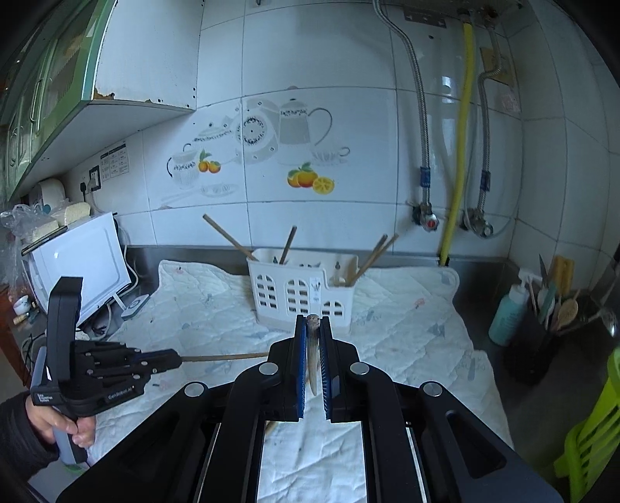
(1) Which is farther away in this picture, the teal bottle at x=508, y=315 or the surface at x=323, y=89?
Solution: the surface at x=323, y=89
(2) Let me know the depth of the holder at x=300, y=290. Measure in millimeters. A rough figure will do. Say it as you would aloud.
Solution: four hundred thirteen millimetres
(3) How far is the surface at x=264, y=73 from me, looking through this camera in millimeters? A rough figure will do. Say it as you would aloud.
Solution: three hundred ninety-two millimetres
